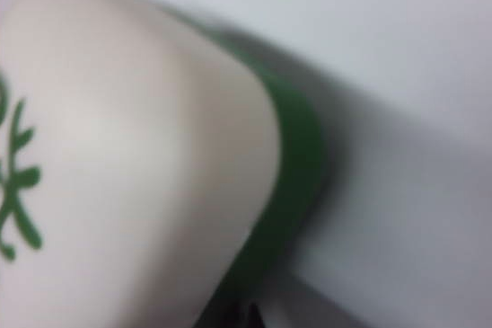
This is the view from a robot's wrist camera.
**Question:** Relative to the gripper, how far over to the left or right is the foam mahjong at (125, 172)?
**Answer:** left by 1.9 cm

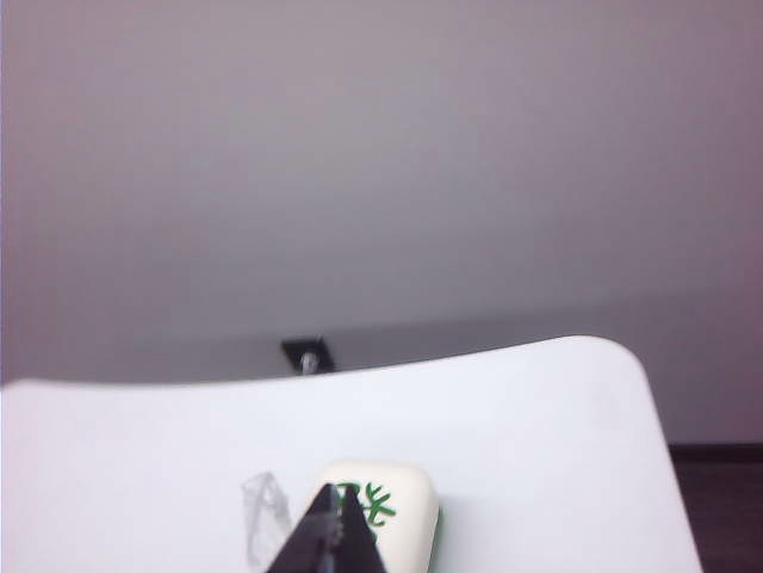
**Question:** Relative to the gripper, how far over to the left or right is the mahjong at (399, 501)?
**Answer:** right by 1.3 cm

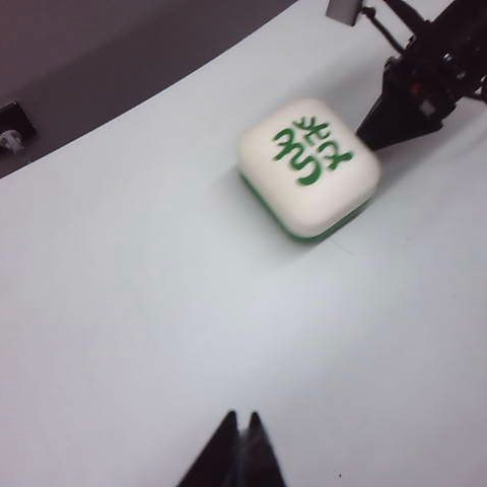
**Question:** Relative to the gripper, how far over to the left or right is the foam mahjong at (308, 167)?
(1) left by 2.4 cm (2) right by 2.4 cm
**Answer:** 2

